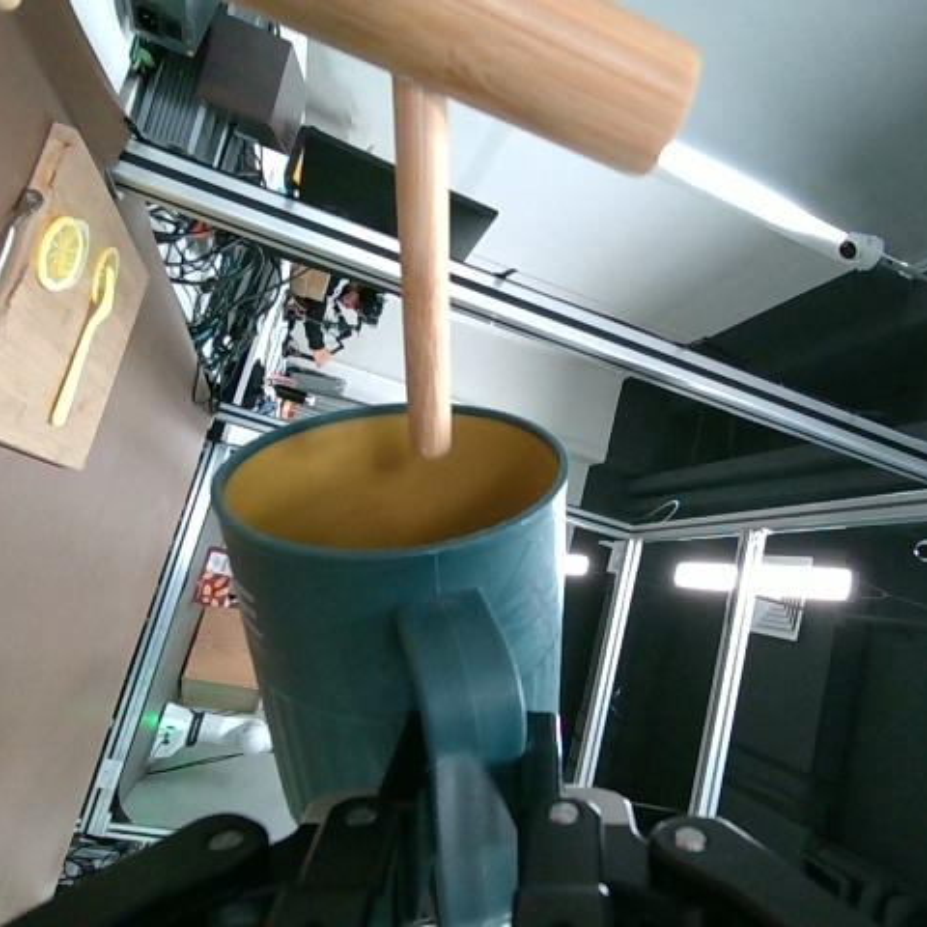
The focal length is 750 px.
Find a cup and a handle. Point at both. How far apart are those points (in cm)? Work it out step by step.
Cup: at (317, 589), depth ≈ 14.0 cm
Handle: at (420, 111), depth ≈ 12.9 cm
Gap in the image plane ≈ 8.7 cm
Depth gap = 14.0 - 12.9 = 1.1 cm
Straight-line distance = √(gap in the image plane² + depth gap²) = √(8.7² + 1.1²) = 8.8 cm
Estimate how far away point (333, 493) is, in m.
0.196
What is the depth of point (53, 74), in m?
0.533
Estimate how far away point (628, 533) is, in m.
2.010
